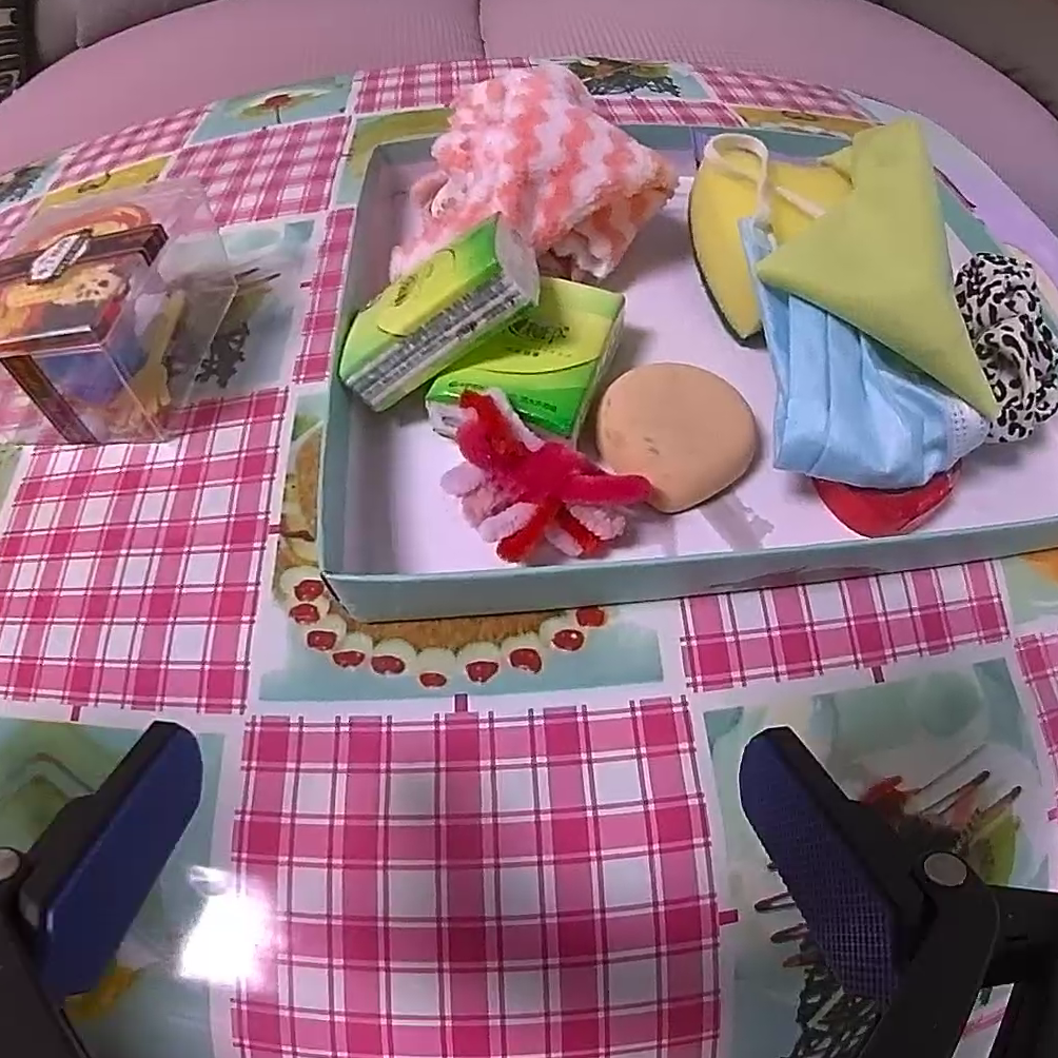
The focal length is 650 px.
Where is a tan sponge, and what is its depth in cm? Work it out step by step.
Pixel: (676, 439)
Edges: (613, 381), (736, 482)
Size in pixels = sqrt((736 - 613)^2 + (482 - 381)^2) = 159 px
Real size ≈ 4.9 cm
Depth = focal length * real size / size in pixels = 650 * 4.9 / 159 = 20.0 cm
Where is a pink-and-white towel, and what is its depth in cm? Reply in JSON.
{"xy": [544, 160], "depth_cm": 19.5}
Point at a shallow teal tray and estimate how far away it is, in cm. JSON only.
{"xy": [728, 582], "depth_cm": 16.9}
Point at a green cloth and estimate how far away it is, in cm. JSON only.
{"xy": [876, 250], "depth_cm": 15.1}
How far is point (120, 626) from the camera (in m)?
0.190
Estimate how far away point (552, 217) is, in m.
0.206
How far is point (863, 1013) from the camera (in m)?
0.113
